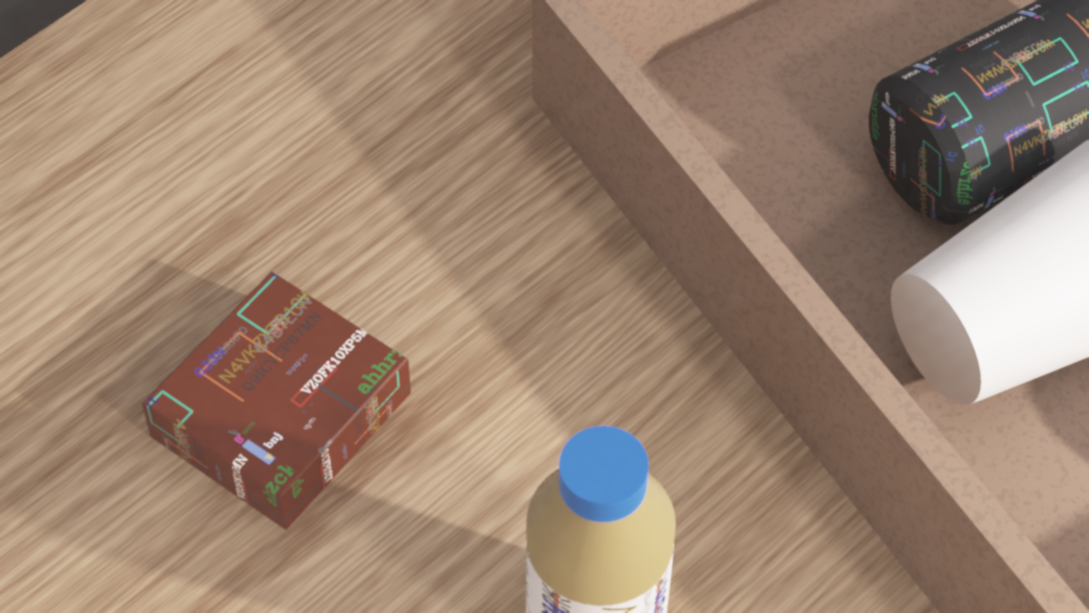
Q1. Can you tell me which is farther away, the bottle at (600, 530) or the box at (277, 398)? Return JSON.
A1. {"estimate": "box"}

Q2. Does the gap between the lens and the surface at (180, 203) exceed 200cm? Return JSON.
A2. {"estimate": false}

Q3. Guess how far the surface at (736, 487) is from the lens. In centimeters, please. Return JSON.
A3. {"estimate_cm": 95}

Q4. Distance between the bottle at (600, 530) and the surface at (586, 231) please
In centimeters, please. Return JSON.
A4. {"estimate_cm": 23}

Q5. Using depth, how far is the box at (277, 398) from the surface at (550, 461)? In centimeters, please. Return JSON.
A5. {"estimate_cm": 11}

